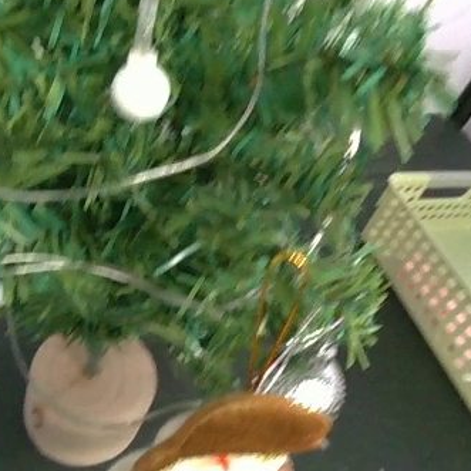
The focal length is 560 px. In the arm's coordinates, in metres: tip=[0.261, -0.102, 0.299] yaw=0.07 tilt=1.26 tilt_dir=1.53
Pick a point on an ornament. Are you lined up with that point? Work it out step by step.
Ornament: pixel (228, 431)
Spot straight below the gripper: below the image
Error right in the image ≈ 0.016 m
Error up in the image ≈ 0.032 m
Image right, in the arm's axes = (cos(yaw), sin(yaw)) = (cos(0.07), sin(0.07)) = (0.998, 0.070)
Image up, in the arm's axes = (-sin(yaw), cos(yaw)) = (-0.070, 0.998)
Move = error right × image right + error up × image up = 0.016 × (0.998, 0.070) + 0.032 × (-0.070, 0.998) = (0.014, 0.033) m
Target = tip + move = (0.261, -0.102) + (0.014, 0.033) = (0.275, -0.069) m
Distance to move = √(0.014² + 0.033²) = 0.036 m
Lined up (within 0.02 m)? 0.036 ≥ 0.02, so no
